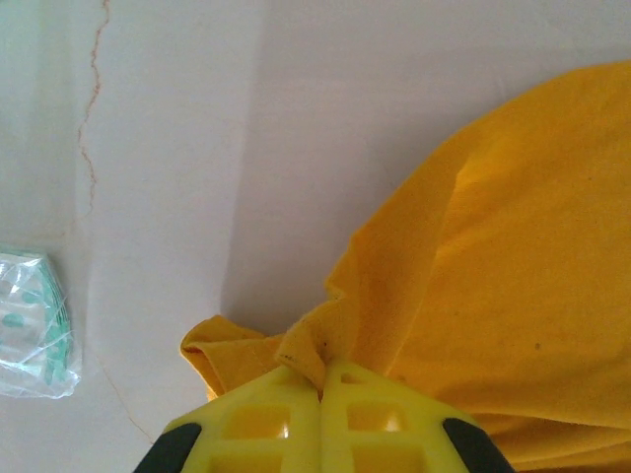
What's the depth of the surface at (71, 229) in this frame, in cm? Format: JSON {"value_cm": 17.9}
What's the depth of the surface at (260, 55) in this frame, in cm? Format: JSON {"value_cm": 14.6}
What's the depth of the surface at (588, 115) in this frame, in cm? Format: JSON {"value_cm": 12.7}
